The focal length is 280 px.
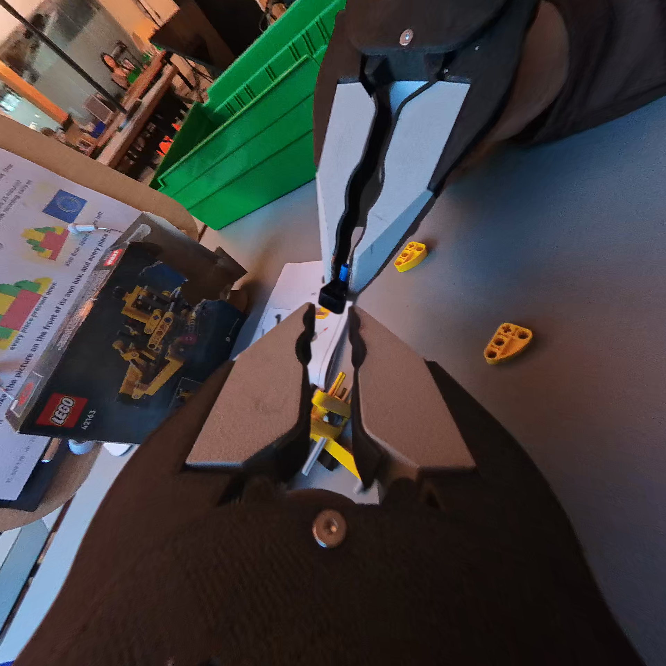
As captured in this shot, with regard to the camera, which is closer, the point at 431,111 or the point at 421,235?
the point at 431,111

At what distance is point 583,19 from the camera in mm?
142

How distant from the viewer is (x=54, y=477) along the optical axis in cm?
23.1

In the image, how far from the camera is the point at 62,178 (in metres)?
0.285

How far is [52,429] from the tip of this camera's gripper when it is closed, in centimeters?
19.9

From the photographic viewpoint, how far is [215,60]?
0.621m

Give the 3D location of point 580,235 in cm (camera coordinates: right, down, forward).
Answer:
(14.0, -5.5, 15.9)

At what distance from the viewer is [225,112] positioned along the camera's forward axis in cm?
46.4

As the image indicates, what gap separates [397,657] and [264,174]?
0.402 meters

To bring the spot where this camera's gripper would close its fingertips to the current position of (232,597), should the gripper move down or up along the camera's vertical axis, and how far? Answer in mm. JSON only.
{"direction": "down", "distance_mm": 55}

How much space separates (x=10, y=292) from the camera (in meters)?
0.245

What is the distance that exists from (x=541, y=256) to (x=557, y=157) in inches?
3.11

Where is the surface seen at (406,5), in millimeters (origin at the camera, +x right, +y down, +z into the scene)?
(31, -138, 117)

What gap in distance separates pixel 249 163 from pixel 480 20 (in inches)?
11.26

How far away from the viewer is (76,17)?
13.597ft

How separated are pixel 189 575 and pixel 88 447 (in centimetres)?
28.4

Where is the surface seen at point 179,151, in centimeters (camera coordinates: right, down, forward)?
(-23.4, -27.7, 42.6)

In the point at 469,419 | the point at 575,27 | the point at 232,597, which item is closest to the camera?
the point at 232,597

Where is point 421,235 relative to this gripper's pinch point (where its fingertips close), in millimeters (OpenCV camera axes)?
(70, -62, 68)

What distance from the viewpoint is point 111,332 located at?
0.674 feet

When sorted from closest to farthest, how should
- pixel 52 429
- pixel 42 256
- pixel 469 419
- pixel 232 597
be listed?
pixel 232 597
pixel 469 419
pixel 52 429
pixel 42 256

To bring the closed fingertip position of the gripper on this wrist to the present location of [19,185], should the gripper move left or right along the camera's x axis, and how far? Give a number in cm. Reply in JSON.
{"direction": "left", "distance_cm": 29.9}

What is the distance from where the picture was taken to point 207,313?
0.262 m

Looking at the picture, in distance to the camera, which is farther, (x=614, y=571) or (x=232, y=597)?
(x=614, y=571)

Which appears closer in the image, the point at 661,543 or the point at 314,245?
the point at 661,543

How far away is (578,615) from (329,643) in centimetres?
3.9

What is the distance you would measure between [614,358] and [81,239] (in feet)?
1.394
